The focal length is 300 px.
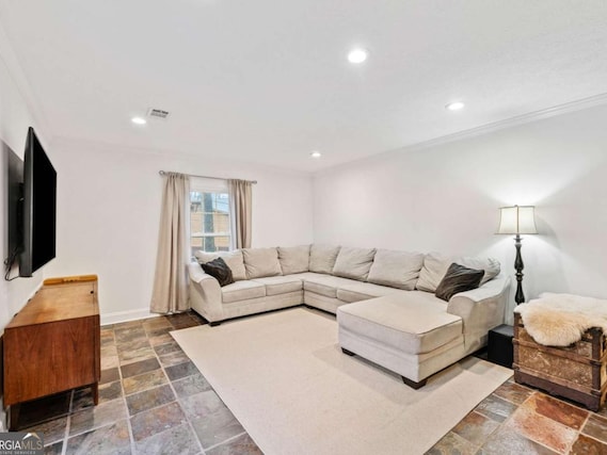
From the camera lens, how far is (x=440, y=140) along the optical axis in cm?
379

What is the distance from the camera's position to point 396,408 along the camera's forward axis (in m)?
2.06

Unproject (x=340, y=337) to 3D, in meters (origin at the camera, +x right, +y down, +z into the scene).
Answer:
(0.37, 1.08, 2.92)

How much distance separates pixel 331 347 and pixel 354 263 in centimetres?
168

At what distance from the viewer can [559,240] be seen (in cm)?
280

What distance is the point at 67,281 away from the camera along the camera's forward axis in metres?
3.61

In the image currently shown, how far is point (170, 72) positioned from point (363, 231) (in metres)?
3.60

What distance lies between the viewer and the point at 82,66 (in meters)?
2.17

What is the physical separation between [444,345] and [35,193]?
3.25m

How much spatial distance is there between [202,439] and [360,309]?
5.24 feet

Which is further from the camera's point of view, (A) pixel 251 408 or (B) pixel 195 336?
(B) pixel 195 336

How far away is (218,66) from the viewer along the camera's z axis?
214 centimetres

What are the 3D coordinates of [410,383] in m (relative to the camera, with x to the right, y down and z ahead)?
(0.84, 1.23, 2.33)

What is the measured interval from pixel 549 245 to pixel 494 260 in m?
0.52

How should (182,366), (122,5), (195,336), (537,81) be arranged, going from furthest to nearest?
(195,336) > (182,366) > (537,81) > (122,5)

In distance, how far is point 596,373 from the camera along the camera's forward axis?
6.41 ft

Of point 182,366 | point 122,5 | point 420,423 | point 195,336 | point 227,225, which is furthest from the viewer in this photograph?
point 227,225

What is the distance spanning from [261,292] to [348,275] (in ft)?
4.32

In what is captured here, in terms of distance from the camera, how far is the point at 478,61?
2.02 metres

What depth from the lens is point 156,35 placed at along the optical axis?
1.80 meters

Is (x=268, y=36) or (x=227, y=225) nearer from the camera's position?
(x=268, y=36)

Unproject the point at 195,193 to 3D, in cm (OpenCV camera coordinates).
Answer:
(-170, -54, 484)

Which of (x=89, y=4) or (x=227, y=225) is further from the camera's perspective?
(x=227, y=225)
